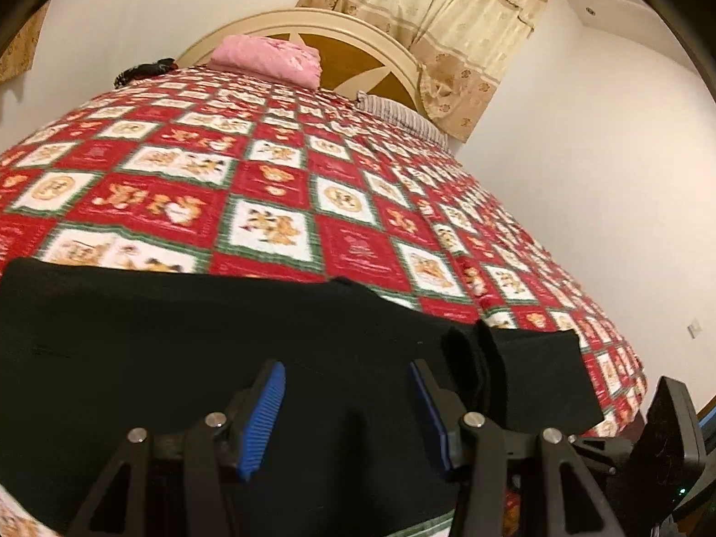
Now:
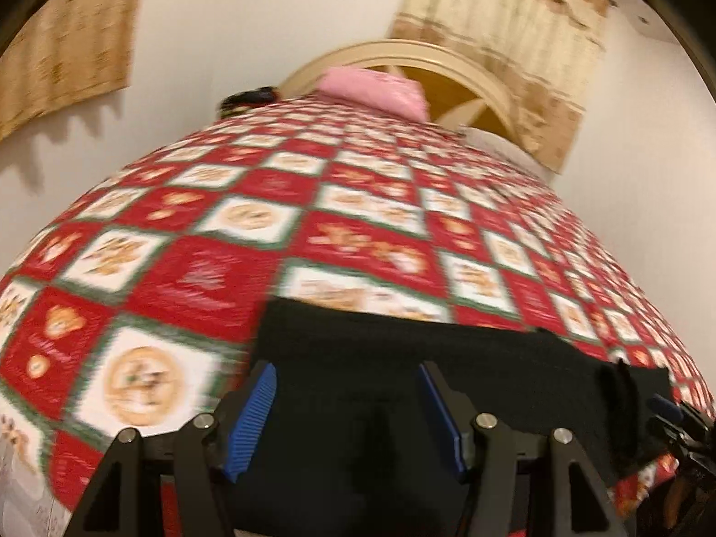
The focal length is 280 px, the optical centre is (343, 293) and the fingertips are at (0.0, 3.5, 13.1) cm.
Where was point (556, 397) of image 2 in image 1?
[362, 372]
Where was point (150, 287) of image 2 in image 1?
out of view
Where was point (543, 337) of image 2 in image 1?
[350, 291]
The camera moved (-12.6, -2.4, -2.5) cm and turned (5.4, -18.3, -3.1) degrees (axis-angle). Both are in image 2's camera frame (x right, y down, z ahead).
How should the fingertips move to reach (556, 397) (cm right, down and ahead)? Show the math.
Match in image 1: (362, 372)
Lens distortion: too large to triangulate
Depth by eye ~ 16.6 cm
Right of the camera ~ 17.3 cm
Down from the camera ~ 8.5 cm
Offset = (right, down, depth) - fingertips = (17.3, 8.5, 16.6) - (0.0, 3.5, 13.1) = (17.3, 5.0, 3.5) cm
Is that point where the fingertips would close? no
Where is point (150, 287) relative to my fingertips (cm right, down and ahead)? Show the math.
Match in image 1: out of view, so can't triangulate
Depth by eye ~ 16.7 cm
Right of the camera ~ -13.9 cm
Down from the camera ~ -0.4 cm
Offset = (right, down, depth) - fingertips = (-13.9, -0.4, 16.7) - (0.0, 3.5, 13.1) = (-13.9, -3.9, 3.6) cm
Is that point where the fingertips would close? no
